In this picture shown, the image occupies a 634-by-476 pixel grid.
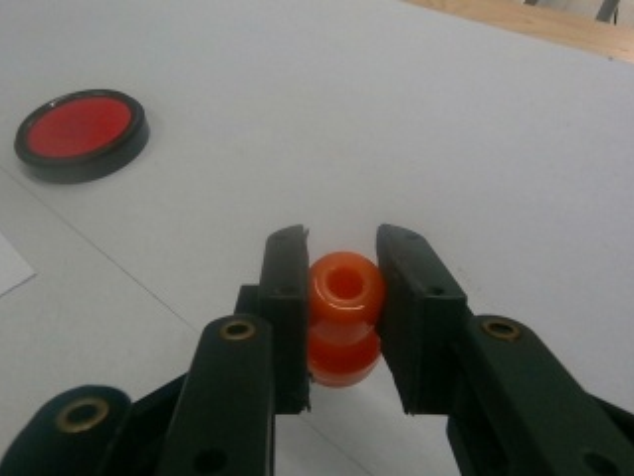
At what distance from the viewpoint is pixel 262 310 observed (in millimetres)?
74

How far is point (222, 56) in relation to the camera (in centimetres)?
29.9

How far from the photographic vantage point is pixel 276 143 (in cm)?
23.5

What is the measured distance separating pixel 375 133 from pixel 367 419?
152mm

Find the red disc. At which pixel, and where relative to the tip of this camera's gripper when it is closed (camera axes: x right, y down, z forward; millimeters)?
[82,135], offset (-131, -61, 113)

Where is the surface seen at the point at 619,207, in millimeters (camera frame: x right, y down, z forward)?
(140, -14, 202)

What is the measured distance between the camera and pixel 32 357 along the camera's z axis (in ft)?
0.52

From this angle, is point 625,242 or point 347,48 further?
point 347,48

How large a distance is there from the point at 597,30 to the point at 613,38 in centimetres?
1.5

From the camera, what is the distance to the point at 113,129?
0.747 feet

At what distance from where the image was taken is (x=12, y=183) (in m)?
0.22

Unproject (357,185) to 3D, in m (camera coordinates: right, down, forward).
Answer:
(0.020, -0.026, 0.214)

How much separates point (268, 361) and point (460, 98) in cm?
24.0

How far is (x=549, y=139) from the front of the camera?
23.3cm

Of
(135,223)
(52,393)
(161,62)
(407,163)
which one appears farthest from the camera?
(161,62)

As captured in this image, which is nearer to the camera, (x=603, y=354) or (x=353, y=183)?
(x=603, y=354)

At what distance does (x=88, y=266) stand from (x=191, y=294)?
0.167 feet

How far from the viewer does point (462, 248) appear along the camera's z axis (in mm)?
188
